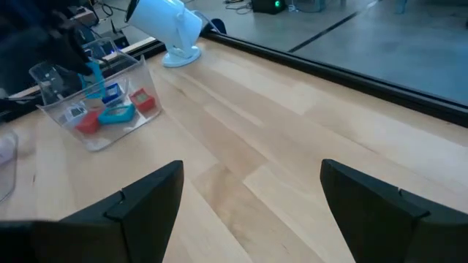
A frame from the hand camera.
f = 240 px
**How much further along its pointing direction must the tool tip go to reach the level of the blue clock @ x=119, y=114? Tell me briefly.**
Looks like 32.1 centimeters.

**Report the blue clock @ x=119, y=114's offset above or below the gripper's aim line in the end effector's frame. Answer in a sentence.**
Move 6.9 centimeters down.

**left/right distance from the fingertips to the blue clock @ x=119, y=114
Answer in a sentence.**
I'd say 22.0 centimeters to the left.

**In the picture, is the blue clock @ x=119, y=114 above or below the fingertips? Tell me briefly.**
The blue clock @ x=119, y=114 appears above the fingertips in the picture.

